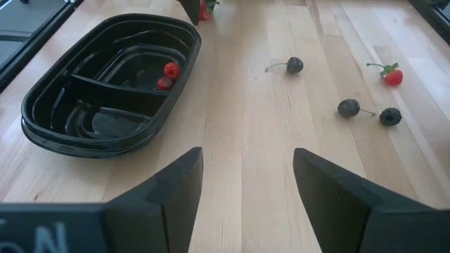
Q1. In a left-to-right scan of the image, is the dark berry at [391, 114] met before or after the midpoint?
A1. After

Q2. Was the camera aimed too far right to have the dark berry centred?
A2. No

